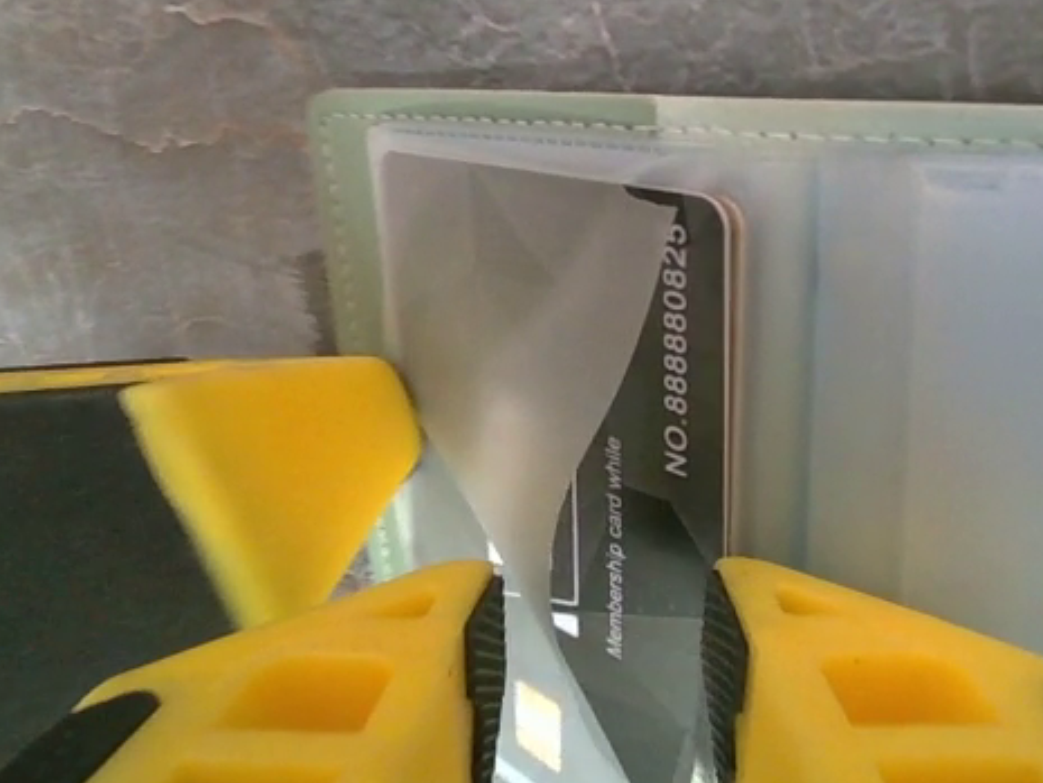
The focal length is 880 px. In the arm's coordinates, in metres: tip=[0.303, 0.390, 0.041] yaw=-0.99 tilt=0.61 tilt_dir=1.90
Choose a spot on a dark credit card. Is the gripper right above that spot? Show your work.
Dark credit card: pixel (665, 476)
Going straight down, the gripper lands at: (671, 530)
Offset right in the image ≈ -0.002 m
Offset up in the image ≈ 0.006 m
Image right, in the arm's axes = (cos(yaw), sin(yaw)) = (cos(-0.99), sin(-0.99)) = (0.549, -0.836)
Image up, in the arm's axes = (-sin(yaw), cos(yaw)) = (0.836, 0.549)
Move = offset right × image right + offset up × image up = -0.002 × (0.549, -0.836) + 0.006 × (0.836, 0.549) = (0.004, 0.005) m
Goal = tip + move = (0.303, 0.390) + (0.004, 0.005) = (0.307, 0.395) m
Distance to move = √(0.004² + 0.005²) = 0.006 m
Lined up (within 0.02 m)? 0.006 < 0.02, so yes
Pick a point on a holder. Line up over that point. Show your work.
Holder: pixel (997, 129)
Going straight down, the gripper lands at: (671, 530)
Offset right in the image ≈ 0.029 m
Offset up in the image ≈ 0.049 m
Image right, in the arm's axes = (cos(yaw), sin(yaw)) = (cos(-0.99), sin(-0.99)) = (0.549, -0.836)
Image up, in the arm's axes = (-sin(yaw), cos(yaw)) = (0.836, 0.549)
Move = offset right × image right + offset up × image up = 0.029 × (0.549, -0.836) + 0.049 × (0.836, 0.549) = (0.057, 0.003) m
Goal = tip + move = (0.303, 0.390) + (0.057, 0.003) = (0.360, 0.393) m
Distance to move = √(0.057² + 0.003²) = 0.057 m
Lined up before the move (within 0.02 m)? 0.057 ≥ 0.02, so no
